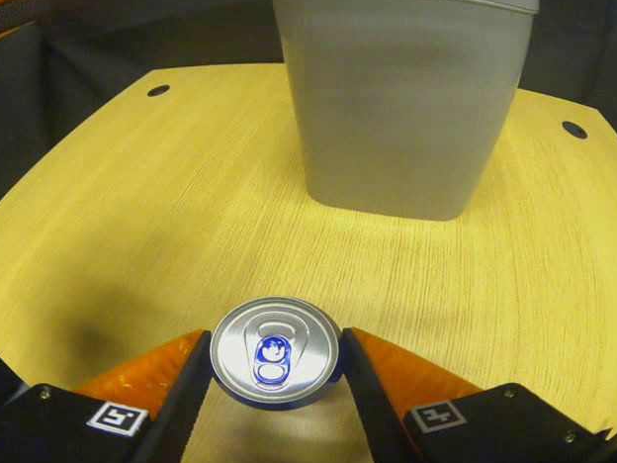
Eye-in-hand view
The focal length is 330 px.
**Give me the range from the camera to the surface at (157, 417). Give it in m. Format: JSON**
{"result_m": 0.075}

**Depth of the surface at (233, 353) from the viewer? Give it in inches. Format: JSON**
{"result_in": 5.0}

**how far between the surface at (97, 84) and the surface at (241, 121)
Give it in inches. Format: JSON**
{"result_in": 22.7}

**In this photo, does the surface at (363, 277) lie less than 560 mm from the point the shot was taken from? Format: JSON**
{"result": true}

